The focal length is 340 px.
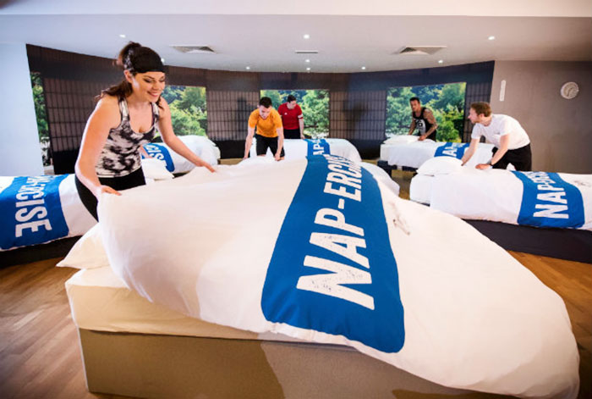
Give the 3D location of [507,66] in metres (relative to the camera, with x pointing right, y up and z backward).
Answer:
(3.71, 2.32, -5.88)

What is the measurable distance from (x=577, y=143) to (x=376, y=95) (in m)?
3.87

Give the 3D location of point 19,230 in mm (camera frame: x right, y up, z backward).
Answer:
(-1882, -213, -2285)

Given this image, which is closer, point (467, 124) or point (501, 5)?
point (501, 5)

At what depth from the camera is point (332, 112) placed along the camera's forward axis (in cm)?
813

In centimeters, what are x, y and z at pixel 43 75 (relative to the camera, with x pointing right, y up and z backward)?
(-383, 187, -510)

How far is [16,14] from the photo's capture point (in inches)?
137

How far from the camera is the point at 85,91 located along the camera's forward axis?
5.78 m

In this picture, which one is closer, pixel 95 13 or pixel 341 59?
pixel 95 13

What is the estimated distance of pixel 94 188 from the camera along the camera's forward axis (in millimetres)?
1174

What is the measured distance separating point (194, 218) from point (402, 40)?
4485mm

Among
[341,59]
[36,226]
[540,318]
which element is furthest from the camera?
[341,59]

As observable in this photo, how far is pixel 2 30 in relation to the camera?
157 inches

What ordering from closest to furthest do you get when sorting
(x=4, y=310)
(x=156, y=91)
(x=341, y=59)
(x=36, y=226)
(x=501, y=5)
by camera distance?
(x=156, y=91) → (x=4, y=310) → (x=36, y=226) → (x=501, y=5) → (x=341, y=59)

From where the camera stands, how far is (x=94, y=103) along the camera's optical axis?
19.2ft

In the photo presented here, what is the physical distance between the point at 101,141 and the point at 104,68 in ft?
19.0

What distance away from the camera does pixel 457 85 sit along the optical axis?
11.1m

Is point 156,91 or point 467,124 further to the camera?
point 467,124

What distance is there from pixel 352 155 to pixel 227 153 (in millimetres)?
3445

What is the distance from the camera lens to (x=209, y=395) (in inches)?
42.1

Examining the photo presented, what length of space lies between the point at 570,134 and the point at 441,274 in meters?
6.75

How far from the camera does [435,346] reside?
81 cm

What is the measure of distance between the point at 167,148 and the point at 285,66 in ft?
10.4
